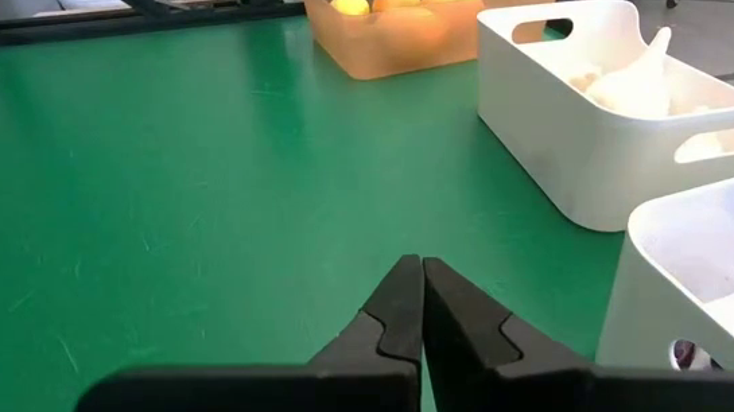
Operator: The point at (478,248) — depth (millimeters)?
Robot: 249 millimeters.
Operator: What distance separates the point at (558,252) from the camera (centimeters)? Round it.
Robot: 24 centimeters.
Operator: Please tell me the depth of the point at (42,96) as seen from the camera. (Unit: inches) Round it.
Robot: 18 inches.
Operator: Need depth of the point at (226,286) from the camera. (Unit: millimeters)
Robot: 239 millimeters.
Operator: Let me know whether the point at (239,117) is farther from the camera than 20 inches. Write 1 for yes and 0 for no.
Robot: 0
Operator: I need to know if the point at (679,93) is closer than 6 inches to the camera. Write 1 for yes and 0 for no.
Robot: 0
